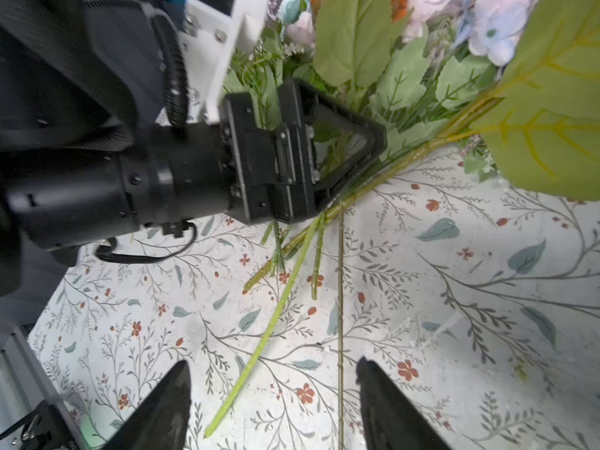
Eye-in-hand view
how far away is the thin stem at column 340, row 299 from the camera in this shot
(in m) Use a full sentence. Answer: Looking through the camera, the thin stem at column 340, row 299 is about 0.260 m away.
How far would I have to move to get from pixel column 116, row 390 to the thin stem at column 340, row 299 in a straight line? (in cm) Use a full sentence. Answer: A straight line from pixel column 116, row 390 to the thin stem at column 340, row 299 would be 30.2 cm long.
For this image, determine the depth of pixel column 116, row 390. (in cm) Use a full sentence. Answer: From the lens, pixel column 116, row 390 is about 32.1 cm away.
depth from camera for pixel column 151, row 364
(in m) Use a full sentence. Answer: In this image, the depth of pixel column 151, row 364 is roughly 0.316 m.
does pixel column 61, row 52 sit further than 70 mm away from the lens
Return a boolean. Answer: True
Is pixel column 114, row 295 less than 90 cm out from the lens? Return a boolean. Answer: True
